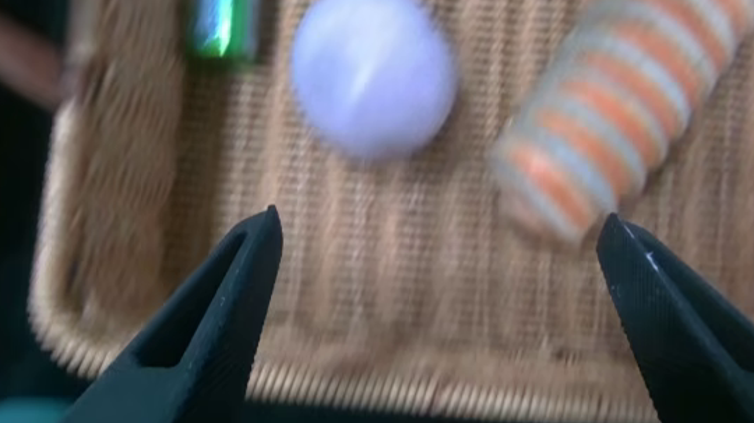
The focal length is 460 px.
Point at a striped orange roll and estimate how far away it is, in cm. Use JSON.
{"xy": [619, 110], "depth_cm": 18.1}
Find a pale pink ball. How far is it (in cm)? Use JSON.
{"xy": [372, 73], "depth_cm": 17.3}
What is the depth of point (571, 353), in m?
0.216
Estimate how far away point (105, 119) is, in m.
0.159
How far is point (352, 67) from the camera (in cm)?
17.2
